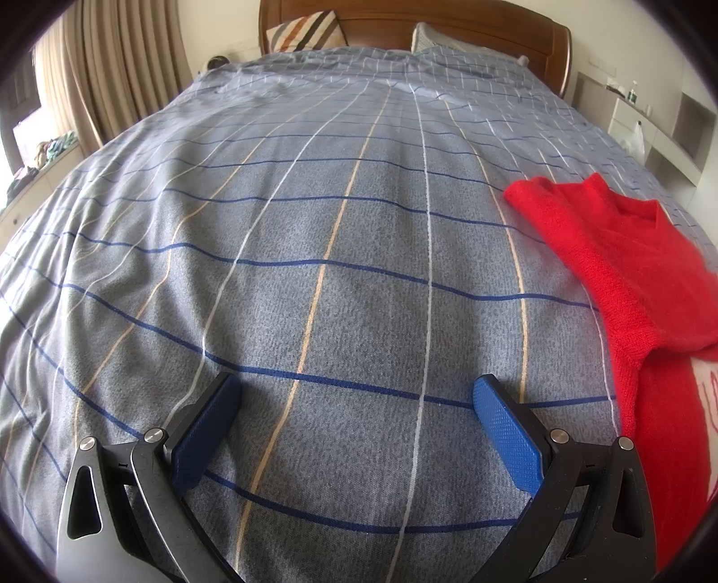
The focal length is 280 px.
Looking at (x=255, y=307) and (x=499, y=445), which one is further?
(x=255, y=307)

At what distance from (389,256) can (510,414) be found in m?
0.083

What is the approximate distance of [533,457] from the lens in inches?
2.06

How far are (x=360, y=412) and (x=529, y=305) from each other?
0.286 ft

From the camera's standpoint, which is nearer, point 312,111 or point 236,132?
point 236,132

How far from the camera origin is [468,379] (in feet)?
0.292

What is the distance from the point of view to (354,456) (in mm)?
73

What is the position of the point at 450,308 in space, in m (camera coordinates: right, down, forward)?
(0.038, 0.005, 0.107)

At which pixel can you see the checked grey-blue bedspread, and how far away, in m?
[340,224], 0.137 m

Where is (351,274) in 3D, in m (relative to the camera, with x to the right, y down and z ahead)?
(-0.002, -0.009, 0.116)

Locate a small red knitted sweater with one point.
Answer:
(628, 265)

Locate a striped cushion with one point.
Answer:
(308, 32)

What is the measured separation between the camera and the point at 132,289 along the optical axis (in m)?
0.119

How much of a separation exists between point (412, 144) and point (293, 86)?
1.497ft

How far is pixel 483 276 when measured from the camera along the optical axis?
4.61 inches

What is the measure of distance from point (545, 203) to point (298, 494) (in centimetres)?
18.8

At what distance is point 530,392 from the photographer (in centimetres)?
8.3

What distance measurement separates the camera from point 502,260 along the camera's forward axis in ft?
0.404

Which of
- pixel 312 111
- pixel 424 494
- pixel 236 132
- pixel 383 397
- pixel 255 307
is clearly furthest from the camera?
pixel 312 111

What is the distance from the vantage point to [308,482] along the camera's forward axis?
0.218 ft
